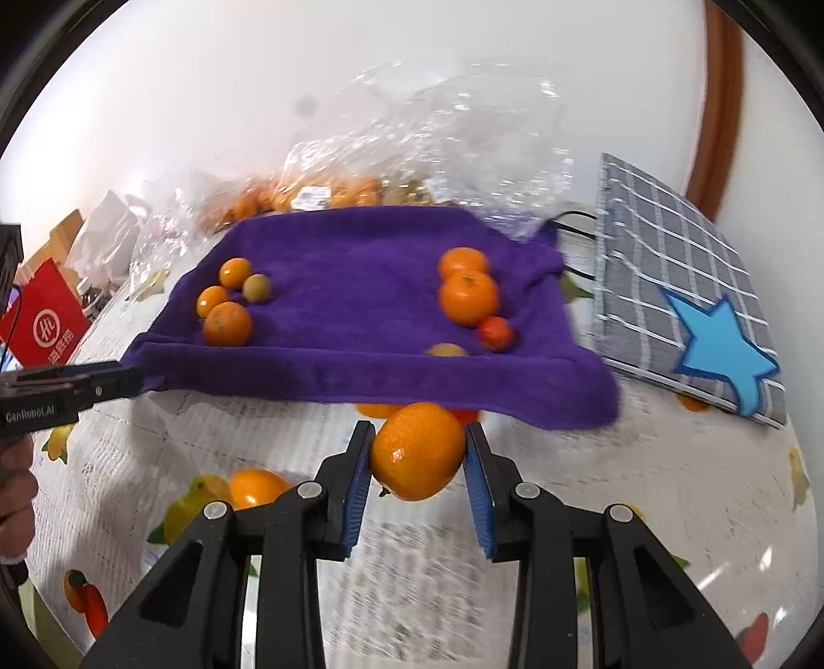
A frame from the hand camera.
**Camera-wise, the orange at (418,449) or the small red fruit at (496,333), which is closer?**
the orange

**From where this photo was taken, how far away is the purple towel? A rough figure will do.**
24 centimetres

**gripper aperture needed for the orange at (418,449)? A rough figure will do.**
3 centimetres

